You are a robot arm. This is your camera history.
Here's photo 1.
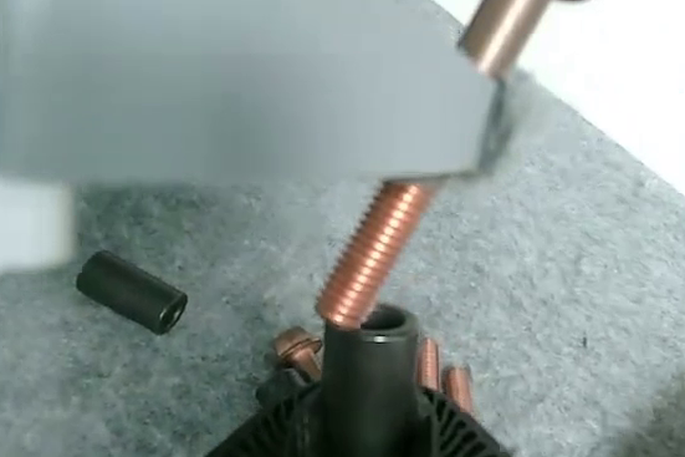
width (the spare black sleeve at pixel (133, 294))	18 mm
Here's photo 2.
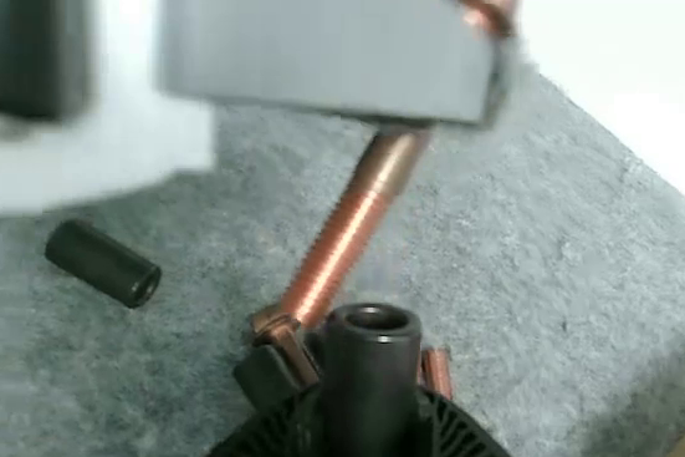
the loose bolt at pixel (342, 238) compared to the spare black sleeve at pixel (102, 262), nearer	The loose bolt
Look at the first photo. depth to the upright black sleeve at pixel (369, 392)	112 mm
